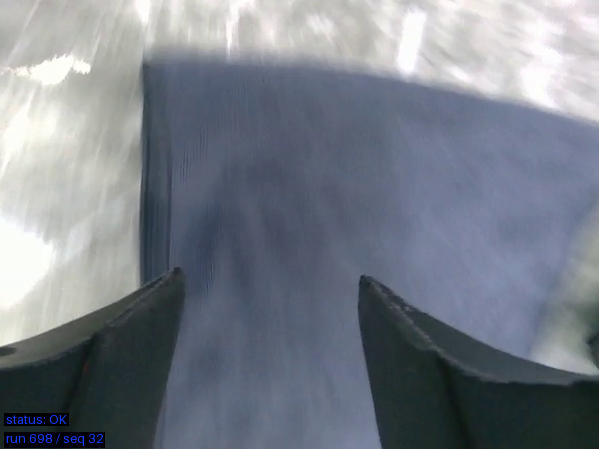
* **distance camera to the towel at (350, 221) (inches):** 9.0
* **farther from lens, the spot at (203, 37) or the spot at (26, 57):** spot at (203, 37)
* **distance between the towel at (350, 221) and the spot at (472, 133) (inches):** 3.8
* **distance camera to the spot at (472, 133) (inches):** 9.8
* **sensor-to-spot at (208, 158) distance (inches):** 7.4
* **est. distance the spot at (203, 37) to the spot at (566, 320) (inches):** 14.4
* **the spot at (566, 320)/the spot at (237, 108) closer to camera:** spot at (237, 108)
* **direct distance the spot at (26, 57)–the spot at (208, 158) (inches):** 3.1
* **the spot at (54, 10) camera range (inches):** 5.8
